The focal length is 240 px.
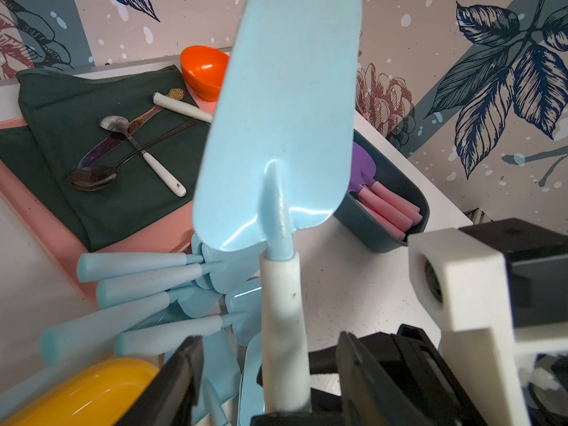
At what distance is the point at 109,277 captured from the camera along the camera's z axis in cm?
22.0

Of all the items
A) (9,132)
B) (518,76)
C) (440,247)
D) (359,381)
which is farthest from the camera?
(518,76)

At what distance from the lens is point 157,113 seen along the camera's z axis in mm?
394

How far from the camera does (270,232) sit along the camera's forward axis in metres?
0.10

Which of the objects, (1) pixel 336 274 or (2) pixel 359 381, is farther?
(1) pixel 336 274

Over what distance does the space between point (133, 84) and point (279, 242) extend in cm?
45.3

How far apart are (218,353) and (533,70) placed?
0.76m

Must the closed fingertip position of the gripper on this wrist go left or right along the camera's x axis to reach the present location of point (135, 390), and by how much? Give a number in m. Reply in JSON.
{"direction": "left", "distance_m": 0.124}

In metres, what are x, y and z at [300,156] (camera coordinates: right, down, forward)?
(0.007, -0.022, 0.100)

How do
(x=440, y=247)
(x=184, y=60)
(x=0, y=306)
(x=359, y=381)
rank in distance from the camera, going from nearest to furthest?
1. (x=359, y=381)
2. (x=440, y=247)
3. (x=0, y=306)
4. (x=184, y=60)

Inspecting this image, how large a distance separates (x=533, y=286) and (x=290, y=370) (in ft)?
0.31

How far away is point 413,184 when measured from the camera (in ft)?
1.61

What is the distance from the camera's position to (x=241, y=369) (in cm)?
28.3

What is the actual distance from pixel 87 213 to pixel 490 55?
31.33 inches

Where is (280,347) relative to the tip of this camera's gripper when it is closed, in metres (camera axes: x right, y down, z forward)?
(0.004, 0.008, 0.013)

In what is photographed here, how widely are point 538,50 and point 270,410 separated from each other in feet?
2.44

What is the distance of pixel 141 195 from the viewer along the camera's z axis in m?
0.32

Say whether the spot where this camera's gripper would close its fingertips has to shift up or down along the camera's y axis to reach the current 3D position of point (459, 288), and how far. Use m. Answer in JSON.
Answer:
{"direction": "up", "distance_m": 0.023}

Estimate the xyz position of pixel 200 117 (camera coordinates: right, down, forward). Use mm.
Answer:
(-151, -160, 418)

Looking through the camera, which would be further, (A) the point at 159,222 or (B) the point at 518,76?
(B) the point at 518,76

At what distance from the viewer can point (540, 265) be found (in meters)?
0.08

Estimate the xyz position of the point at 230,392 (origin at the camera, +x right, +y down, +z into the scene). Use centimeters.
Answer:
(-5.9, 18.4, 26.3)

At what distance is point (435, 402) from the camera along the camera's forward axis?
0.12 m

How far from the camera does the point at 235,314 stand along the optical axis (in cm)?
29.7

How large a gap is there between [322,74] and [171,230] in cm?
29.1

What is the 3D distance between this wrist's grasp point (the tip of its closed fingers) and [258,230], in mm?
42

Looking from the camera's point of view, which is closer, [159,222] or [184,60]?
[159,222]
